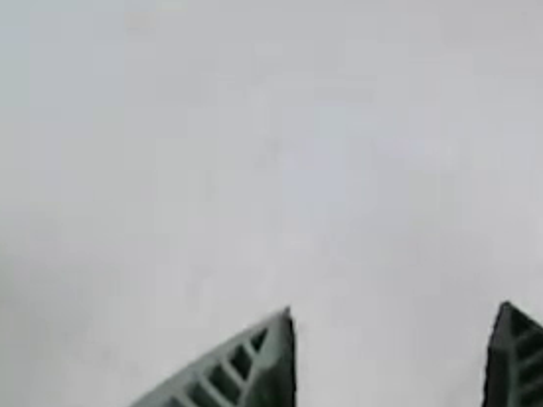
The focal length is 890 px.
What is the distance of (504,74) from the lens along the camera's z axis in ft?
1.34

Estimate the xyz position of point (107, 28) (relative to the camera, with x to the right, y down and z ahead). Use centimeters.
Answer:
(-7.3, -7.8, 40.2)

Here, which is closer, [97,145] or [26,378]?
[26,378]

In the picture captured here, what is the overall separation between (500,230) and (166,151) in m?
0.14

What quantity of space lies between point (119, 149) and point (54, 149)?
2.5 cm

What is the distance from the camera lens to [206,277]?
328mm

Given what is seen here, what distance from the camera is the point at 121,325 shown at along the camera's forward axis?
1.030 ft

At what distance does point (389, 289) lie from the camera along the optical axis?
1.087 ft

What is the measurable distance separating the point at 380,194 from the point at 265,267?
5.9cm

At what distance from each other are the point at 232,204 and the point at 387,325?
77mm

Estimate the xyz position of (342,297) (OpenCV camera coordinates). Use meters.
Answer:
(0.026, 0.034, 0.328)

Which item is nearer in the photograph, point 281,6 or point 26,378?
point 26,378

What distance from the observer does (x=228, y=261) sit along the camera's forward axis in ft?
1.09

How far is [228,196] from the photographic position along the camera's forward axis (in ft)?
1.15

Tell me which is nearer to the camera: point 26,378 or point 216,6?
point 26,378

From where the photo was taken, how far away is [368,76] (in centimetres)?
39.9

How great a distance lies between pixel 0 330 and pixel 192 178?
91 mm

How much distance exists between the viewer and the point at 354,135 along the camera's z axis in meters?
0.38

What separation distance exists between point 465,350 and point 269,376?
0.22 meters

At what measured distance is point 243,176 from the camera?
1.174ft

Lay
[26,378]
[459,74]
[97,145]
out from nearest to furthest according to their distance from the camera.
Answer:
[26,378]
[97,145]
[459,74]

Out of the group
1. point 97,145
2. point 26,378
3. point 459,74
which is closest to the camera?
point 26,378

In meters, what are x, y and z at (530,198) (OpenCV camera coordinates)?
(0.108, -0.002, 0.364)
